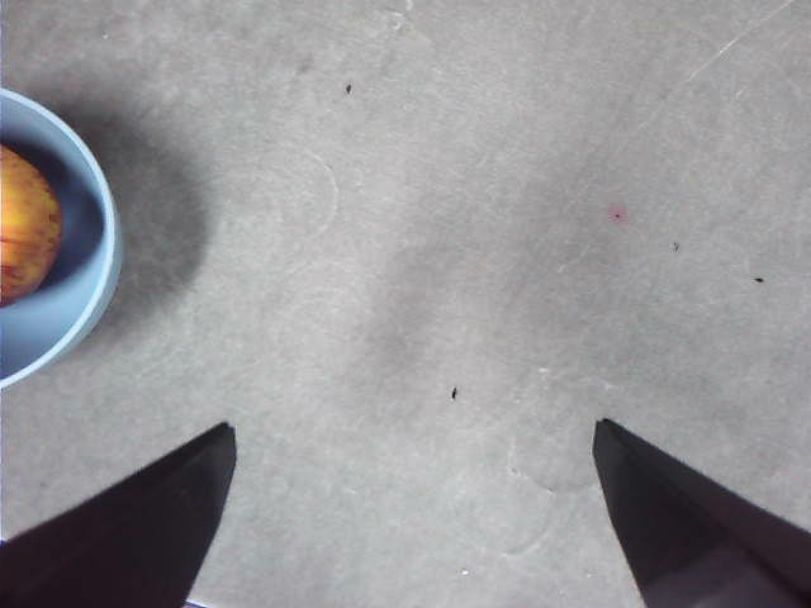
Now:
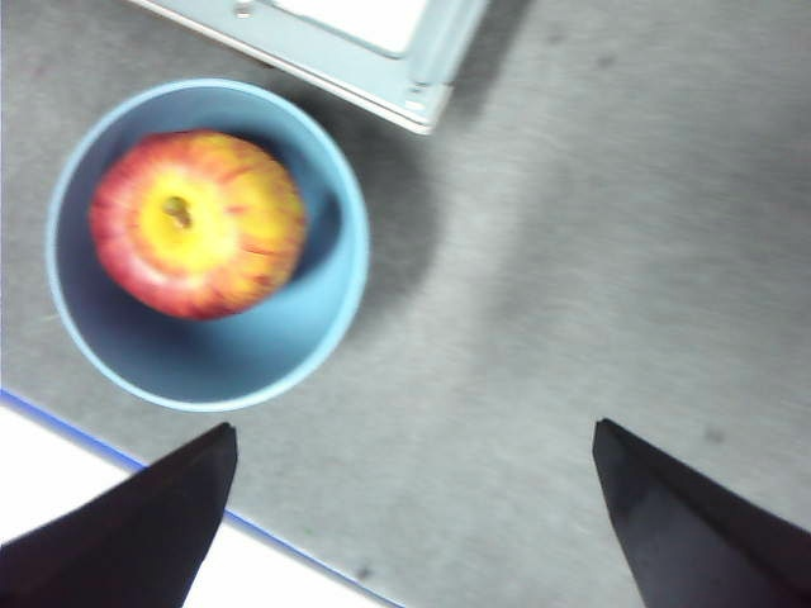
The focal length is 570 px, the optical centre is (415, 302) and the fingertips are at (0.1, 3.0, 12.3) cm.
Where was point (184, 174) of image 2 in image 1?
out of view
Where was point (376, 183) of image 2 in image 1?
[142, 188]
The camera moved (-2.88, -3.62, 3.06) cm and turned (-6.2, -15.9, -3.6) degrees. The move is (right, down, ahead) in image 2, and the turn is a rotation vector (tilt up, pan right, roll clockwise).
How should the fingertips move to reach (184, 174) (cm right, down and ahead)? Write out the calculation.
In image 1: out of view, so can't triangulate
Depth ~ 19.8 cm
Right of the camera = (x - centre x) * depth / focal length = (184 - 415) * 19.8 / 570 = -8.0 cm
Down from the camera = (y - centre y) * depth / focal length = (174 - 302) * 19.8 / 570 = -4.4 cm
From the fingertips = (right, down, depth) - fingertips = (-8.0, -4.4, 19.8) - (0.1, 3.0, 12.3) = (-8.1, -7.4, 7.5) cm
Between the fingers? no
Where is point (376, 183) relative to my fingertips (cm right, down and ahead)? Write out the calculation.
In image 1: (142, 188)
Lens distortion: small
Without the rotation = (142, 188) rotated by (6.2, 15.9, 3.6) degrees = (322, 123)
Parallax in y = 123 - 183 = -60 px
Pixels from centre = 123 - 302 = -179 px
Depth = (focal length * move down - pixels from centre * move ahead) / parallax = (570 * (-3.62) - (-179) * 3.06) / (-60) = (-2063.4 - (-547.74)) / (-60) = -1515.66 / (-60) = 25.3 cm
Right of the camera = (x - centre x) * depth / focal length = (376 - 415) * 25.3 / 570 = -1.7 cm
Down from the camera = (y - centre y) * depth / focal length = (183 - 302) * 25.3 / 570 = -5.3 cm
From the fingertips = (right, down, depth) - fingertips = (-1.7, -5.3, 25.3) - (0.1, 3.0, 12.3) = (-1.8, -8.3, 13.0) cm
Between the fingers? no
